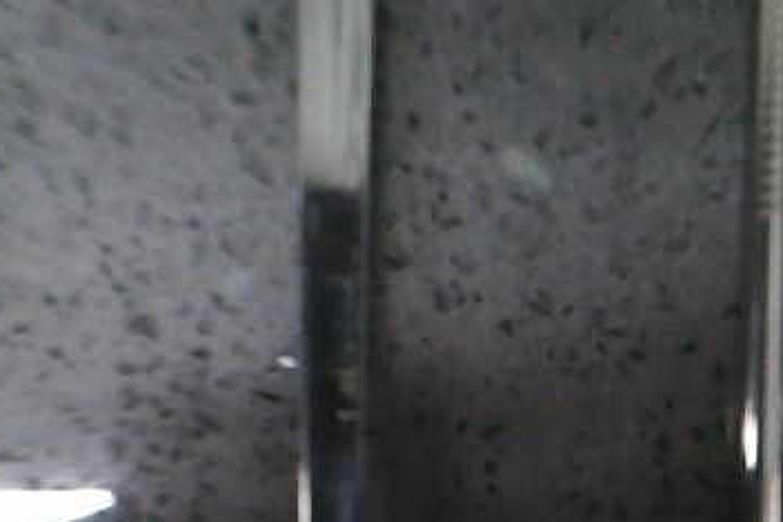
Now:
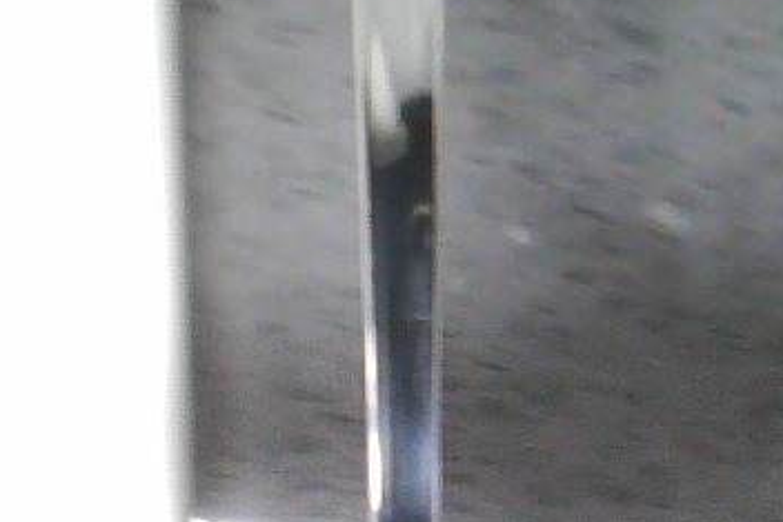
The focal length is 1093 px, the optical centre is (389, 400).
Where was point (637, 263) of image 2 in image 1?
[488, 233]
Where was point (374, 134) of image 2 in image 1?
moved
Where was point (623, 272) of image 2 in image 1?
[470, 246]
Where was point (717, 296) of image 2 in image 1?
[606, 277]
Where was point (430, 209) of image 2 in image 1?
moved
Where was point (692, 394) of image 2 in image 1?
[578, 417]
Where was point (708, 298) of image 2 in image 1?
[593, 280]
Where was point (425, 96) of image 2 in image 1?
moved
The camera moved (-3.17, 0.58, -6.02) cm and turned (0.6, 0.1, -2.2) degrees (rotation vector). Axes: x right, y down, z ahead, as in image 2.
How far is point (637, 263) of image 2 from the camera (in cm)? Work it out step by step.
Same point in image 1: (488, 233)
Lens distortion: small
With the camera's turn undone = (488, 233) rotated by (-0.6, -0.1, 2.2) degrees = (492, 249)
Parallax in x = 492 - 637 = -145 px
Pixels from centre = 492 - 389 = 103 px
Depth = (focal length * move right - pixels from centre * move ahead) / parallax = (1093 * (-3.17) - 103 * (-6.02)) / (-145) = (-3464.81 - (-620.06)) / (-145) = -2844.75 / (-145) = 19.6 cm
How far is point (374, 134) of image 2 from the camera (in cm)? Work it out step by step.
Same point in image 1: it moved, so can't triangulate
Depth ≈ 9.8 cm
